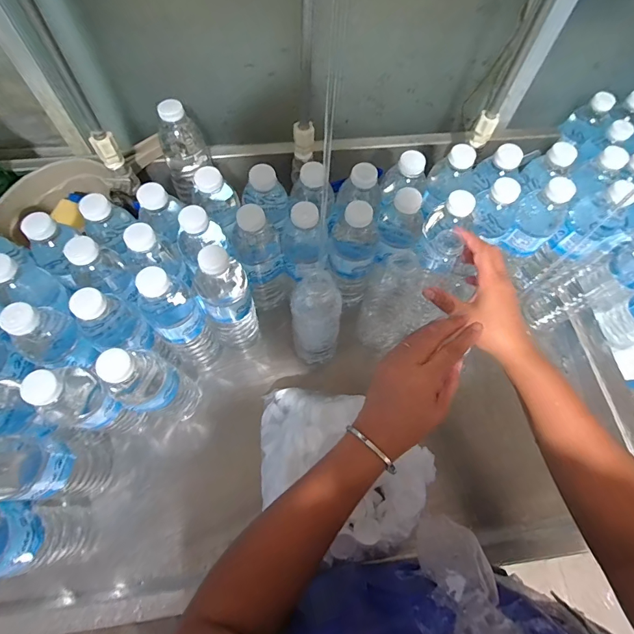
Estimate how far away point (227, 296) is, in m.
0.467
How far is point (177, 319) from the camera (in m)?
0.454
